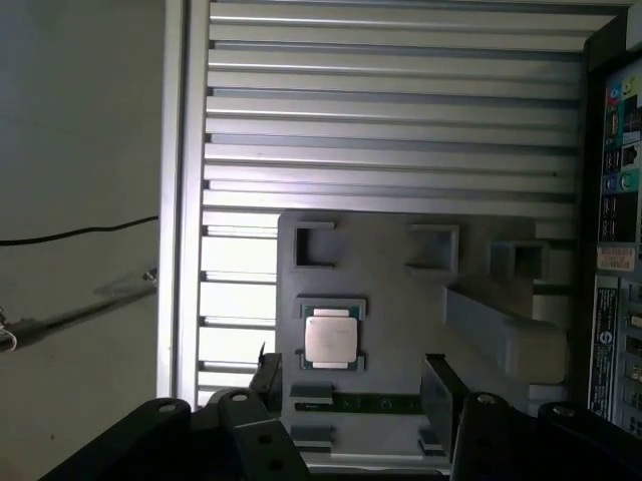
**How far off is the spot at pixel (201, 182) from whoever took this picture? Roughly is fine.**
34 cm

**Ranking the spot at pixel (74, 334) and the spot at pixel (465, 273) by distance from the camera, which comes out farther?**
the spot at pixel (74, 334)

**From the camera, how far is the cpu located at (331, 339)? Roughly is fine.**
32 cm

**Distance of the spot at pixel (225, 124) from the lens? Roughly is fine.**
34 cm

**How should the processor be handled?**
Gently, by its edges.

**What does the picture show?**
A black gripper reaches over a grey fixture holding computer parts on a ribbed metal surface, with a computer's port panel at the right.

